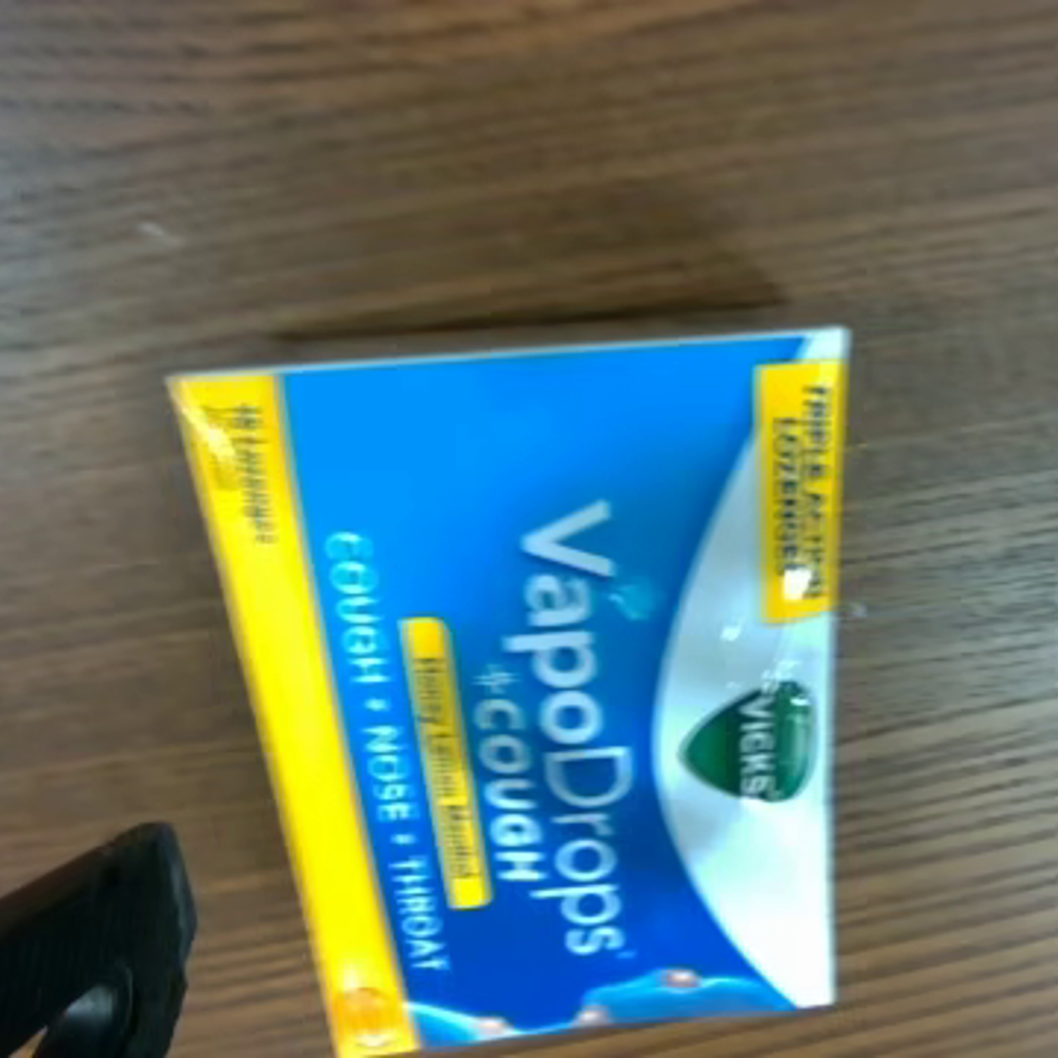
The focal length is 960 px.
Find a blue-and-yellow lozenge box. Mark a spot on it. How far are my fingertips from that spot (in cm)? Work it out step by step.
Where the fingertips would meet: pixel (668, 875), depth ≈ 9.5 cm
Blue-and-yellow lozenge box: pixel (524, 527), depth ≈ 11.7 cm
Ahead = object depth − fingertip depth = 11.7 − 9.5 = 2.2 cm
Right of the fingertips ≈ -1.8 cm
Down from the fingertips ≈ -3.5 cm
Total distance = √(ahead² + right² + down²) = √(2.2² + (-1.8)² + (-3.5)²) = 4.5 cm
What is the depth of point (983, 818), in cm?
18.1
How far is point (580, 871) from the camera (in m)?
0.135
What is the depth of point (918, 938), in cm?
19.0
